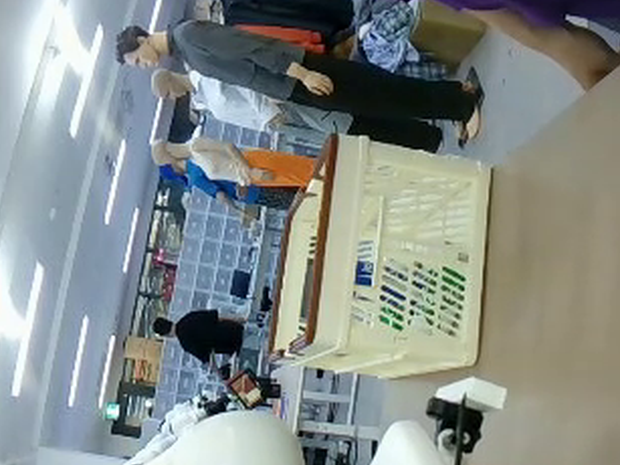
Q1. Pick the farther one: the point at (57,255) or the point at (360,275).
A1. point at (57,255)

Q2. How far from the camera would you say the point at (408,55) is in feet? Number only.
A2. 11.7

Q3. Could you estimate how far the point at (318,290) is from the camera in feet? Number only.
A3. 2.7

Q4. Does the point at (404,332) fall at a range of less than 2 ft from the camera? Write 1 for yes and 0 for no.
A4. 0

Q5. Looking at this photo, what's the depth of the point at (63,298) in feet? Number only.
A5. 17.5

